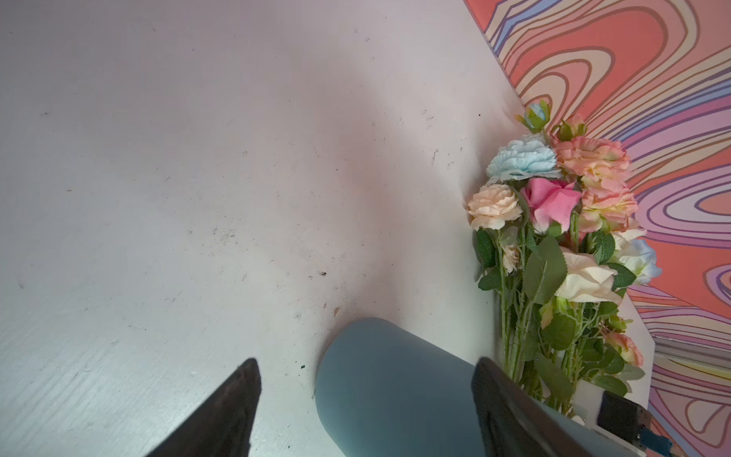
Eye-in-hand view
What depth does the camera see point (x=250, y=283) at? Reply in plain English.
Depth: 20.5 cm.
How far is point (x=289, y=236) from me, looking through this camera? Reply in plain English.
Roughly 22.3 cm.
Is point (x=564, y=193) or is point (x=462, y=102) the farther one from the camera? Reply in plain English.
Probably point (x=462, y=102).
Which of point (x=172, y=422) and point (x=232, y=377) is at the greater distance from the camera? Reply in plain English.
That's point (x=172, y=422).
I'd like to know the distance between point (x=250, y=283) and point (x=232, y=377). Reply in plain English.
approx 13.2 cm
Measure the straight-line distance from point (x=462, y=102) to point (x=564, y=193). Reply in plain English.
The distance is about 16.3 cm.
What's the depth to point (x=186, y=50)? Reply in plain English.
Its depth is about 19.3 cm.
